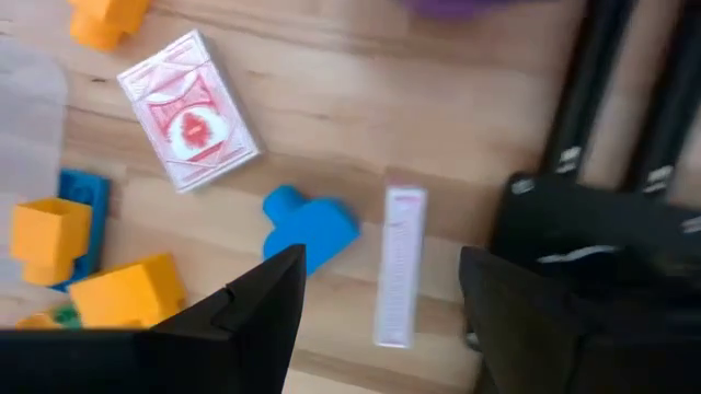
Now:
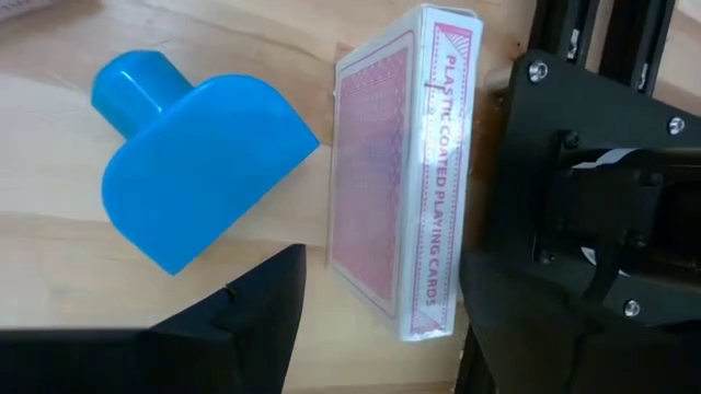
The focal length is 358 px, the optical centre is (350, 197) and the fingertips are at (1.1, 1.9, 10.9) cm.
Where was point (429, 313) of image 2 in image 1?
[392, 334]
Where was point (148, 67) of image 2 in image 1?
[286, 194]
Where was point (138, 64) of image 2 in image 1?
[282, 193]
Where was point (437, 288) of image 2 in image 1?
[394, 322]
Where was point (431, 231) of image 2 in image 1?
[391, 295]
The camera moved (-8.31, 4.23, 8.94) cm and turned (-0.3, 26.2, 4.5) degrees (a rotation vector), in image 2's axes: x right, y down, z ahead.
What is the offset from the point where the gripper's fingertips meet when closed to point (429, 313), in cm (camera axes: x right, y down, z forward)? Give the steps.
Match in image 1: (392, 334)
Lens distortion: small
With the camera's turn undone = (392, 334) rotated by (0.3, -26.2, -4.5) degrees = (235, 341)
Shift in x = 235 - 429 = -194 px
Pixels from centre = 235 - 350 = -115 px
Depth = (focal length · move right - pixels from centre · move ahead) / shift = (358 · (-8.31) - (-115) · 8.94) / (-194) = (-2974.98 - (-1028.1)) / (-194) = -1946.88 / (-194) = 10.0 cm
Right of the camera = (x - centre x) · depth / focal length = (429 - 350) · 10.0 / 358 = 2.2 cm
Down from the camera = (y - centre y) · depth / focal length = (313 - 197) · 10.0 / 358 = 3.2 cm
From the fingertips = (right, down, depth) - fingertips = (2.2, 3.2, 10.0) - (1.1, 1.9, 10.9) = (1.1, 1.3, -0.9) cm
Would closing now pinch that exact spot? yes
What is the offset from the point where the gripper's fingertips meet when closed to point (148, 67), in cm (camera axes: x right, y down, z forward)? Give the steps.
Match in image 1: (286, 194)
Lens distortion: small
With the camera's turn undone = (286, 194) rotated by (0.3, -26.2, -4.5) degrees = (87, 205)
Shift in y = 205 - 67 = 138 px
Pixels from centre = 205 - 197 = 8 px
Depth = (focal length · move down - pixels from centre · move ahead) / shift = (358 · 4.23 - 8 · 8.94) / 138 = (1514.34 - 71.52) / 138 = 1442.82 / 138 = 10.5 cm
Right of the camera = (x - centre x) · depth / focal length = (148 - 350) · 10.5 / 358 = -5.9 cm
Down from the camera = (y - centre y) · depth / focal length = (67 - 197) · 10.5 / 358 = -3.8 cm
From the fingertips = (right, down, depth) - fingertips = (-5.9, -3.8, 10.5) - (1.1, 1.9, 10.9) = (-7.0, -5.7, -0.4) cm
Would closing now pinch that exact spot? no
